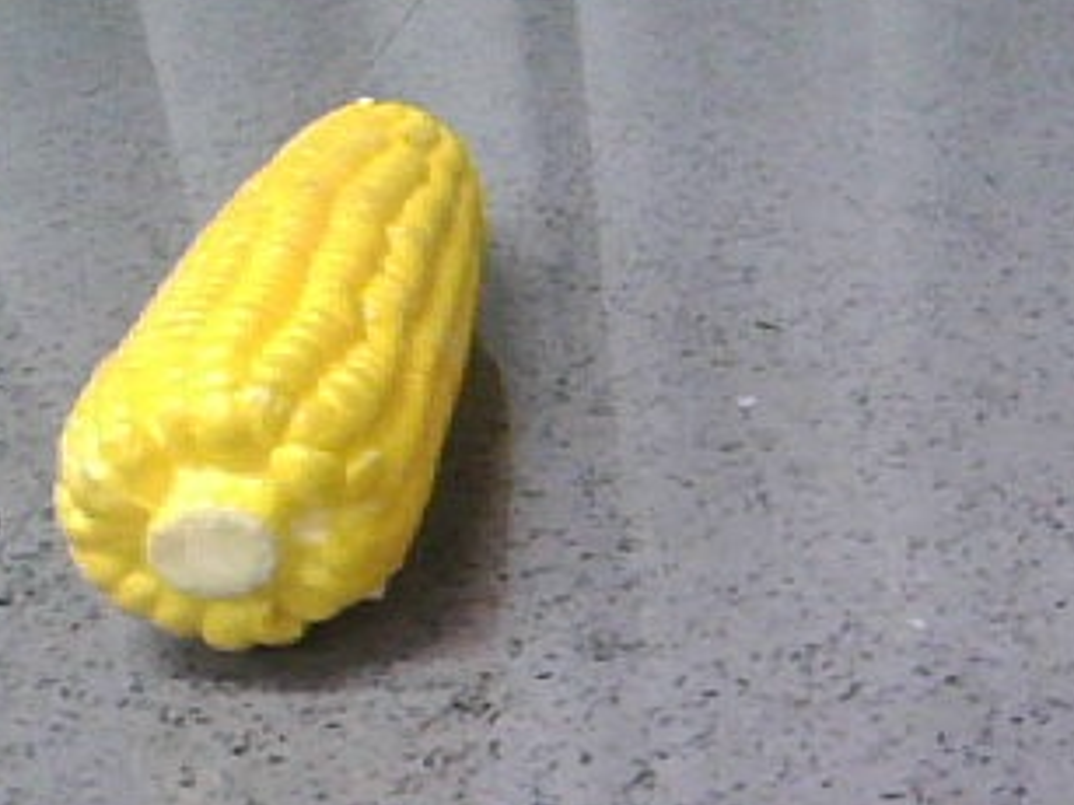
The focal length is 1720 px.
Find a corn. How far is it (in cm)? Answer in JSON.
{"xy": [288, 369], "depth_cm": 23.4}
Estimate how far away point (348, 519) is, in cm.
23.8
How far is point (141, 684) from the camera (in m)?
0.251
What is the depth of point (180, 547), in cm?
23.1
